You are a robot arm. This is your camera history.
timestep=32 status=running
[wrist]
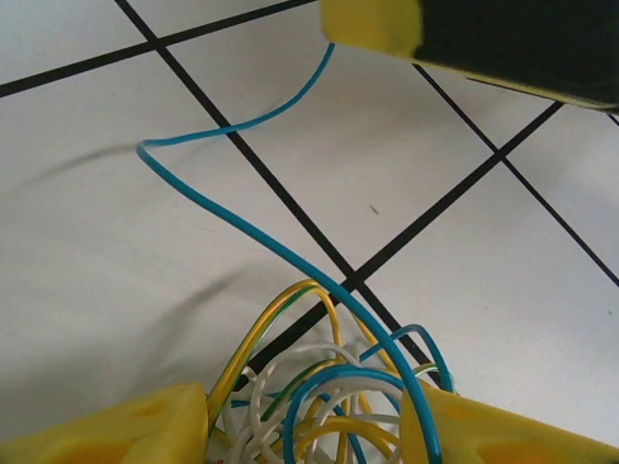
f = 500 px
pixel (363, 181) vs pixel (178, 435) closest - Pixel (178, 435).
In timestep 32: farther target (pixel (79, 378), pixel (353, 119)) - Pixel (353, 119).
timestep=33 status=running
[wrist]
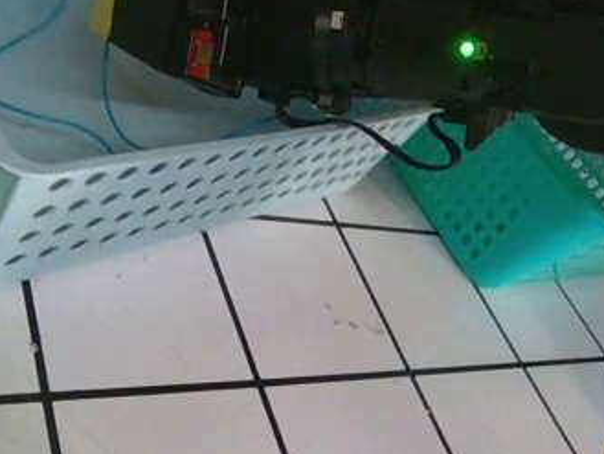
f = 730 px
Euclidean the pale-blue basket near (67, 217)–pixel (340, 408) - 0.162 meters.
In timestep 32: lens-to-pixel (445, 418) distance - 0.078 meters.
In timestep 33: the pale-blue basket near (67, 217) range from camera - 0.263 meters.
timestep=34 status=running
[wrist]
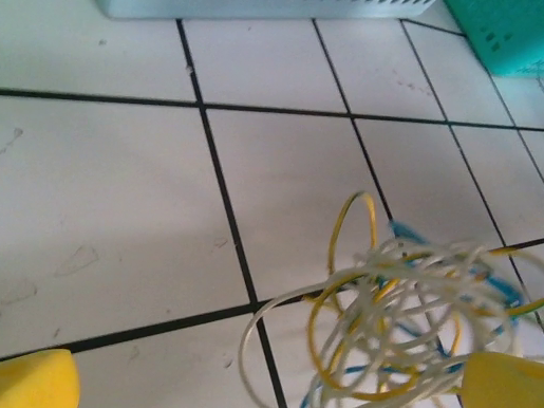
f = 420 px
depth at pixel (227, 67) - 0.224 meters.
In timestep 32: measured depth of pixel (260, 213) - 0.148 meters.
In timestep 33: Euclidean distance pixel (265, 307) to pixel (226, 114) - 0.141 meters.
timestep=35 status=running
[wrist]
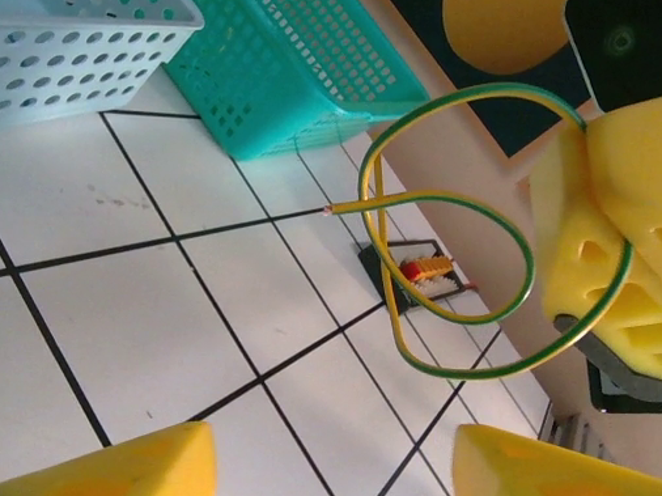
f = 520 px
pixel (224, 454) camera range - 0.254 meters.
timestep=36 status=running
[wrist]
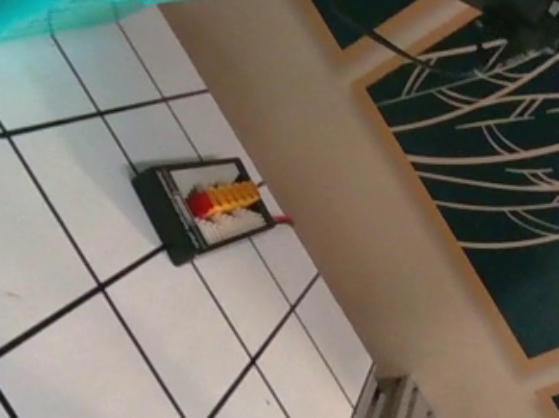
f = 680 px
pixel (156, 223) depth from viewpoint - 0.443 meters.
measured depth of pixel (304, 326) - 0.563 meters.
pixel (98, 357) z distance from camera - 0.340 meters.
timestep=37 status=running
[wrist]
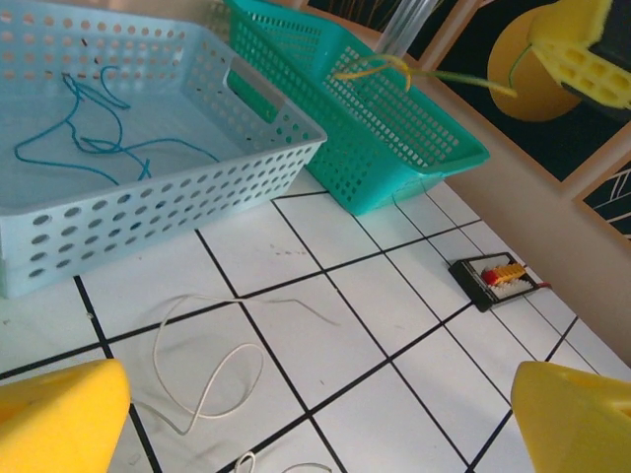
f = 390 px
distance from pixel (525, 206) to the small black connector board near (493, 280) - 0.260 meters.
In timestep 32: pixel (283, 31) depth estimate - 0.191 meters.
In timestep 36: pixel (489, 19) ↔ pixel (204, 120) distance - 0.332 meters.
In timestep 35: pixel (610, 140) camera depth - 0.077 meters.
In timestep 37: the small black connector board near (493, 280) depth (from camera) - 0.477 meters.
